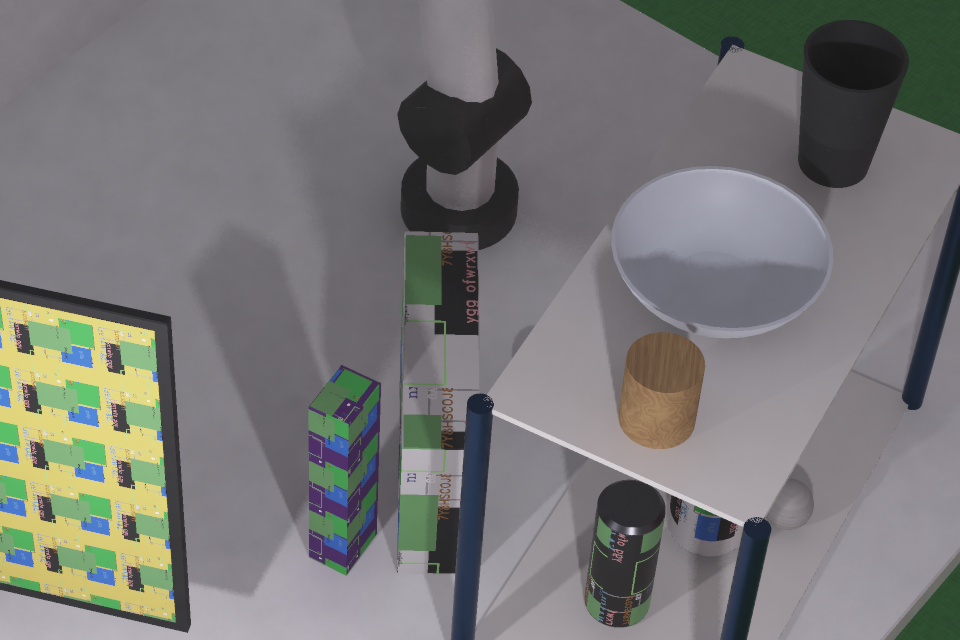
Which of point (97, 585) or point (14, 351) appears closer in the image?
point (14, 351)

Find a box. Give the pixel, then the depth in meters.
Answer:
(435, 393), 2.033 meters

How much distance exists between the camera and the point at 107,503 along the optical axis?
1.865 m

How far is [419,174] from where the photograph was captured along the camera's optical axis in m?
2.369

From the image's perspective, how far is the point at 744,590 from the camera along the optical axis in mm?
1813

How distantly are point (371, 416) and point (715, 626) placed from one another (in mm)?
334

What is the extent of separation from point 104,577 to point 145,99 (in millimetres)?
661

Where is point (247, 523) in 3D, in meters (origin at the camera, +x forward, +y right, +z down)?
(2.149, -0.191, 0.168)

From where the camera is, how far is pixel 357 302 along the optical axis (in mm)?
2312

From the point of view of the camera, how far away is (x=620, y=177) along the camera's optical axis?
7.962ft

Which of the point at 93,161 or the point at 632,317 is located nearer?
the point at 632,317

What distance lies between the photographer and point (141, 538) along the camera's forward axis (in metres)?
1.888

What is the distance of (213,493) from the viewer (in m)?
2.168

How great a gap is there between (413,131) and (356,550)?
1.279 feet

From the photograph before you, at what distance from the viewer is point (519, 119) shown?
7.546 ft

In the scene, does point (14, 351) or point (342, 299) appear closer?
point (14, 351)

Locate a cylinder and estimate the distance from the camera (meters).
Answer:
(661, 390), 1.768 meters

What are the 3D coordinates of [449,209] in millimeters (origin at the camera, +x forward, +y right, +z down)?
(2342, -27, -99)

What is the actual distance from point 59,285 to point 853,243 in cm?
74.4
